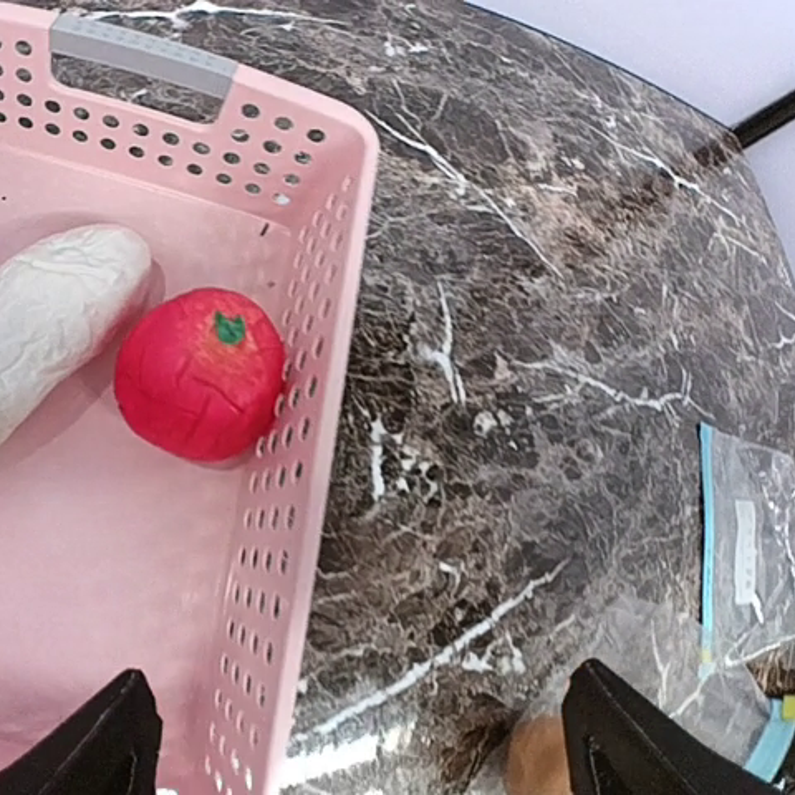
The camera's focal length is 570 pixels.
Estimate the straight-line distance from the gripper tips to the pink basket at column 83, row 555. (in cm) Round it.

16 cm.

Horizontal and vertical move so the jaws point at the red ball in cm? Round it.

Left: 5 cm, then up: 2 cm.

How far must the jaws travel forward to reach the level of the red ball in cm? Round it.

11 cm.

